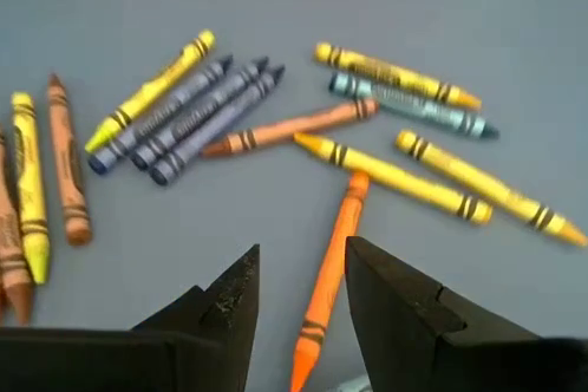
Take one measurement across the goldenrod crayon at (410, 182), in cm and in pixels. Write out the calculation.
True size: about 9.2 cm
Edge pixels: (296, 135), (490, 216)
Size in the image = sqrt((490 - 296)^2 + (216 - 135)^2) = 210 px
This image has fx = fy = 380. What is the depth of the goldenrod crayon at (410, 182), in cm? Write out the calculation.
Depth = focal length * true size / size in the image = 380 * 9.2 / 210 = 16.6 cm
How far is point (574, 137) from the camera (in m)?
0.20
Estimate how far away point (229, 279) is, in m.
0.08
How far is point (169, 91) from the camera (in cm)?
19.3
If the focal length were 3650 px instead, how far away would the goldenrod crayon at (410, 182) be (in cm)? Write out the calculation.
Depth = focal length * true size / size in the image = 3650 * 9.2 / 210 = 159.9 cm
